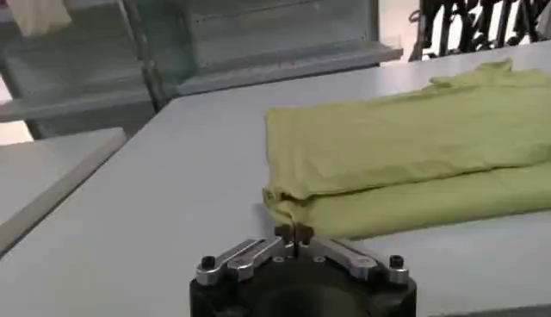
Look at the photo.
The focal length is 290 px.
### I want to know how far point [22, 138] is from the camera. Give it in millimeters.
About 1727 millimeters.

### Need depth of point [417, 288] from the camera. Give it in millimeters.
About 172 millimeters.

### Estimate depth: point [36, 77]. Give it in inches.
About 57.6 inches.

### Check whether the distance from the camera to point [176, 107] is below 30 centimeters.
No.

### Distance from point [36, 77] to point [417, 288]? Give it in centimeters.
About 192.4 centimeters.

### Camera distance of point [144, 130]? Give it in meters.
About 0.523 meters.

